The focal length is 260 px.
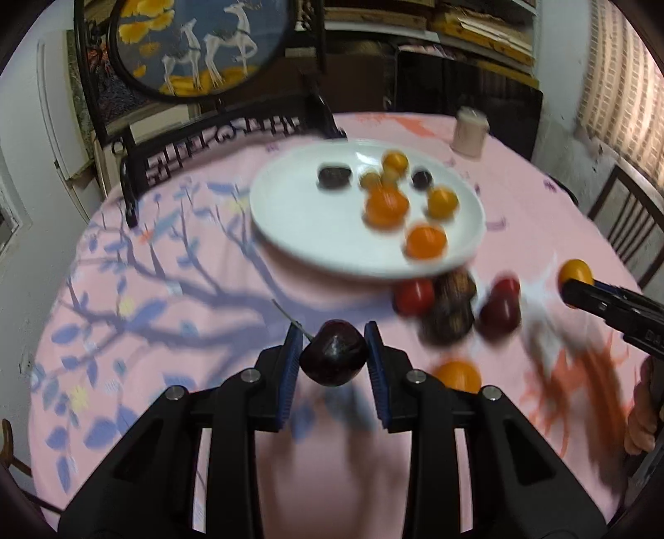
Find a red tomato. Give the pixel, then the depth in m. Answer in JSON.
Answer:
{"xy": [413, 295], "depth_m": 0.181}

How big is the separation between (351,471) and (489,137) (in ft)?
2.355

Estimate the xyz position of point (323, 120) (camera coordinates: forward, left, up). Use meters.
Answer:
(0.420, 0.017, 0.263)

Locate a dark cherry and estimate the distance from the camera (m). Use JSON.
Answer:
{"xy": [334, 359], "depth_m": 0.098}

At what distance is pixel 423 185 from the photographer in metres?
0.299

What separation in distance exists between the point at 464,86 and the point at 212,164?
231.8 centimetres

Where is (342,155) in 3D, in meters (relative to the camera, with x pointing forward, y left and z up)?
(0.343, -0.014, 0.154)

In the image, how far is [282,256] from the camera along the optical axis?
23.7 cm

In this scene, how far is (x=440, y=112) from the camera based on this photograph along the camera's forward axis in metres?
1.968

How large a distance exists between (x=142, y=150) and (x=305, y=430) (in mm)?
422

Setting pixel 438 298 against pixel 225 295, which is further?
pixel 225 295

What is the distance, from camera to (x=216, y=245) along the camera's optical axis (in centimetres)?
24.9

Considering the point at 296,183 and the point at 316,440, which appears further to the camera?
the point at 296,183

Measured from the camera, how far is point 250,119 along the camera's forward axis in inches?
14.63

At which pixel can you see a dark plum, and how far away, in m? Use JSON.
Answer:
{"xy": [499, 315], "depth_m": 0.159}

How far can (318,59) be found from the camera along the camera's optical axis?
35.6 cm

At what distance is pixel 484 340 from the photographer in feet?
0.578

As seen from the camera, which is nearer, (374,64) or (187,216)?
(187,216)

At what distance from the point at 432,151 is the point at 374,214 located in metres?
0.273

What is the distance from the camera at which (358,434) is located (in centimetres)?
13.6

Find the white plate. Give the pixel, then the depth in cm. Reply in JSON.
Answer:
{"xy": [299, 232], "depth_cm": 25.0}
